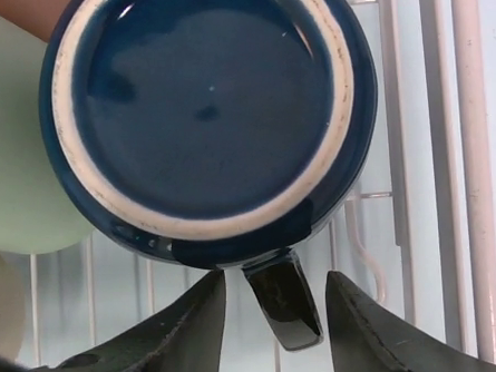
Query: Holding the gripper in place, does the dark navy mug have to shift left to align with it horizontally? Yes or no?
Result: No.
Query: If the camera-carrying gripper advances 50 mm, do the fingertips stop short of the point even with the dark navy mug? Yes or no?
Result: No.
